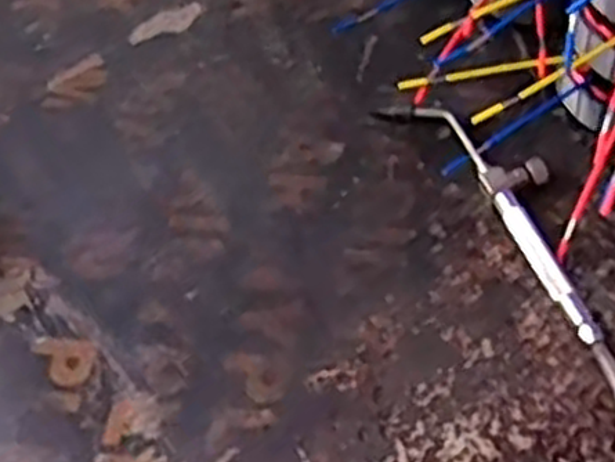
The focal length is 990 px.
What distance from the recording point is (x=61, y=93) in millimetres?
572

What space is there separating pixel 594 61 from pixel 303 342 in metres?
0.196

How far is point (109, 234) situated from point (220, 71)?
0.394ft

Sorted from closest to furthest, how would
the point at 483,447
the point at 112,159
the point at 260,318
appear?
the point at 483,447
the point at 260,318
the point at 112,159

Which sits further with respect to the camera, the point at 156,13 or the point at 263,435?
the point at 156,13

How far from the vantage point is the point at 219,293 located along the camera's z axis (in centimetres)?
48.4

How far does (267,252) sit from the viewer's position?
1.622ft

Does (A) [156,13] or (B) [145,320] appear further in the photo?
(A) [156,13]

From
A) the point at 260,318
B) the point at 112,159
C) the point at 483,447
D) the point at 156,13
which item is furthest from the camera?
the point at 156,13

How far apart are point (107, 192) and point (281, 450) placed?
0.172m

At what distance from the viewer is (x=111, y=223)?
513 mm

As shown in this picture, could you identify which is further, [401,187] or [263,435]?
[401,187]

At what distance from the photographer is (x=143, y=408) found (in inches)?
17.86

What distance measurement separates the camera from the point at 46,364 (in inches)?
18.60

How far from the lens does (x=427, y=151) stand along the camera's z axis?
0.521 metres

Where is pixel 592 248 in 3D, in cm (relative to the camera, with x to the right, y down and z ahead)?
(13.8, 0.8, 47.6)

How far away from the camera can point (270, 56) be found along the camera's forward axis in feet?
1.874

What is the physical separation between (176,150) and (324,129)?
0.262 feet

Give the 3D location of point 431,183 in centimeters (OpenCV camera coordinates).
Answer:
(6.5, -2.5, 51.0)

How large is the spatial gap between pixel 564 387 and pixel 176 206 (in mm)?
213

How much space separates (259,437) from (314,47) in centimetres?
23.7

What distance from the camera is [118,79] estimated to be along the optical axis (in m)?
0.572

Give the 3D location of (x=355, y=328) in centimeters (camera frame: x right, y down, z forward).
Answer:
(2.3, 4.5, 46.6)
